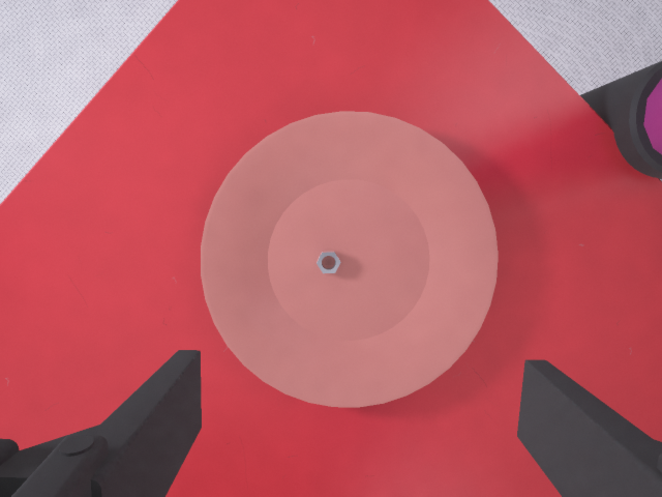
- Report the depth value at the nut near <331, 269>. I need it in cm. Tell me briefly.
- Close to 32.1 centimetres.
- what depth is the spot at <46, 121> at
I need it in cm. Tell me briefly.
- 105.2 centimetres.
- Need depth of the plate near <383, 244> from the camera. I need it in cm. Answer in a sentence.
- The plate near <383, 244> sits about 32.9 centimetres away.
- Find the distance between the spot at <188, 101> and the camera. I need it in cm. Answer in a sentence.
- It's roughly 31.8 centimetres from the lens.
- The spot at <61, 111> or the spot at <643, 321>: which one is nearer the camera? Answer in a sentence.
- The nearer one is the spot at <643, 321>.
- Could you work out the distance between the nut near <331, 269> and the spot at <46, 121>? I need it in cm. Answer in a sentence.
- The distance is about 106.8 centimetres.
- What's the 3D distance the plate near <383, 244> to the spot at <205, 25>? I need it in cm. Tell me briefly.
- Around 21.0 centimetres, point to point.
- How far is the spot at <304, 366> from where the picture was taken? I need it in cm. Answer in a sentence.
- The depth is 32.8 centimetres.
